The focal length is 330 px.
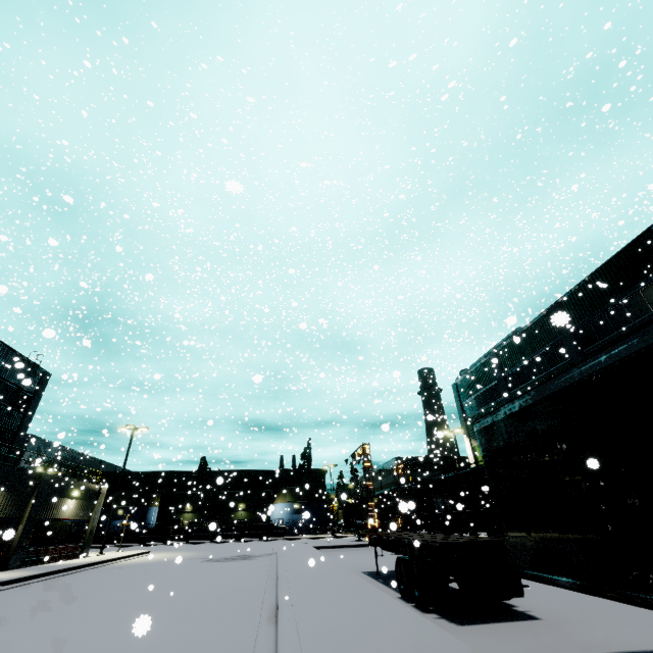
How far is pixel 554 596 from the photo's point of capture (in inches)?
382

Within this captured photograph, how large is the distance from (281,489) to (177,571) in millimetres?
47576

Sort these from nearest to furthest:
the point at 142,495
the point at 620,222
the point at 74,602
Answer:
the point at 620,222, the point at 74,602, the point at 142,495

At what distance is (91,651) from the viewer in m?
6.13

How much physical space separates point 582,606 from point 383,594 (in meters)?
5.32

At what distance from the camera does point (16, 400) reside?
2762cm

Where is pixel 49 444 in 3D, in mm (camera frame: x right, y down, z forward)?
(-46956, 19976, 55344)

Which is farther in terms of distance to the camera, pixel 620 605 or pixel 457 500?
pixel 457 500

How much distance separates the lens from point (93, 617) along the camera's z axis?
27.9ft

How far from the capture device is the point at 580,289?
2212cm

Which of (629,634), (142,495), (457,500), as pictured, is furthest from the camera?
(142,495)

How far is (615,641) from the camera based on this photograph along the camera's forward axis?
632 cm

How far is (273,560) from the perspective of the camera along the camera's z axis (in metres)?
19.6

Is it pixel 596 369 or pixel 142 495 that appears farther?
pixel 142 495

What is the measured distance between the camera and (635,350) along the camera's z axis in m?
3.96

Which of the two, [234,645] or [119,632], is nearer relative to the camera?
[234,645]

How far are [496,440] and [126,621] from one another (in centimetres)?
983

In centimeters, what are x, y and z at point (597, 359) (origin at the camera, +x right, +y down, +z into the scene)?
(374, 46, 451)

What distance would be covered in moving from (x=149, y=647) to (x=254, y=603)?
12.9ft

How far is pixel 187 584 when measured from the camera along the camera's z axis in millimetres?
13094

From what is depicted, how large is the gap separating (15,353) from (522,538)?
3724 centimetres

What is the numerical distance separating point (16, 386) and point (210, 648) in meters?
32.9

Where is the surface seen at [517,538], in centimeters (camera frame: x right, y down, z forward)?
(350, 387, 596)
